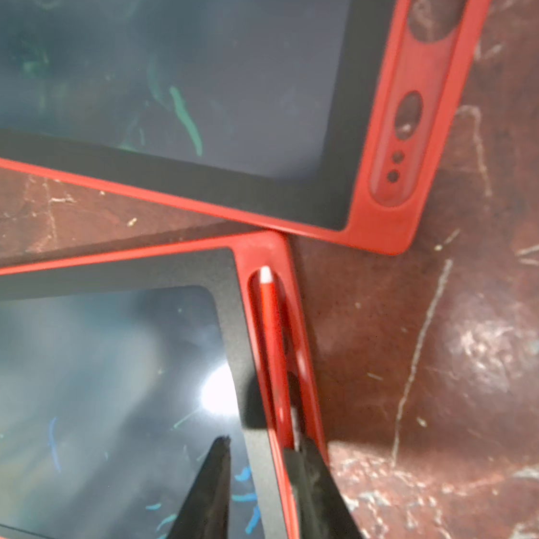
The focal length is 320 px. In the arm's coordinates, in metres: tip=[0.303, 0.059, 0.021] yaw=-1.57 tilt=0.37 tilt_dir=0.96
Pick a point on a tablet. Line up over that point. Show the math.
Tablet: pixel (260, 105)
Where the gripper would land: (270, 435)
Offset right in the picture ≈ -0.003 m
Offset up in the picture ≈ 0.089 m
Picture right, in the arm's axes = (cos(yaw), sin(yaw)) = (cos(-1.57), sin(-1.57)) = (0.001, -1.000)
Picture up, in the arm's axes = (-sin(yaw), cos(yaw)) = (1.000, 0.001)
Move = offset right * picture right + offset up * picture up = -0.003 * (0.001, -1.000) + 0.089 * (1.000, 0.001) = (0.089, 0.003) m
New position = tip + move = (0.303, 0.059) + (0.089, 0.003) = (0.392, 0.062) m
Length of the move = sqrt(0.089^2 + 0.003^2) = 0.089 m
Already lined up (within 0.02 m)? 0.089 >= 0.02, so no
